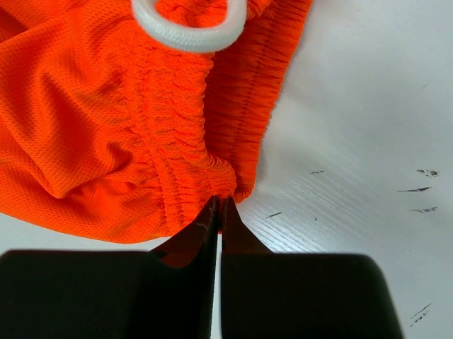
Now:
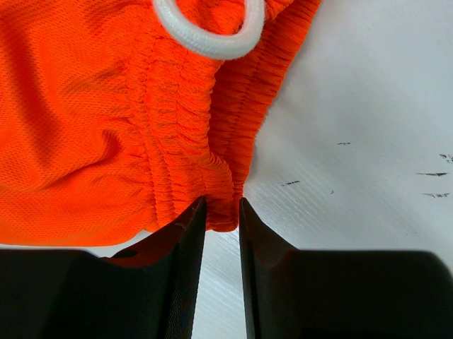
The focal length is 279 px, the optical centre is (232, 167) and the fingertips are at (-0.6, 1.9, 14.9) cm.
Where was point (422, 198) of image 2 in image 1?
[411, 215]
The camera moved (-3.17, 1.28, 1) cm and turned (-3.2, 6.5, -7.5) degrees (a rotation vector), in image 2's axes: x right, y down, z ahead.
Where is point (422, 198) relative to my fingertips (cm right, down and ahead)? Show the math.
In image 1: (411, 215)
Lens distortion: small
Corrected for the turn = (411, 215) rotated by (3.2, -6.5, 7.5) degrees = (362, 216)
Shift in x = 362 - 422 = -60 px
Pixels from centre = 362 - 232 = 130 px
Depth = (focal length * move right - pixels from centre * move ahead) / shift = (279 * (-3.17) - 130 * 1) / (-60) = (-884.43 - 130) / (-60) = -1014.43 / (-60) = 16.9 cm
Right of the camera ~ 11.7 cm
Down from the camera ~ 1.9 cm
From the fingertips = (right, down, depth) - fingertips = (11.7, 1.9, 16.9) - (-0.6, 1.9, 14.9) = (12.3, 0.0, 2.0) cm
Would closing now pinch that exact spot? no
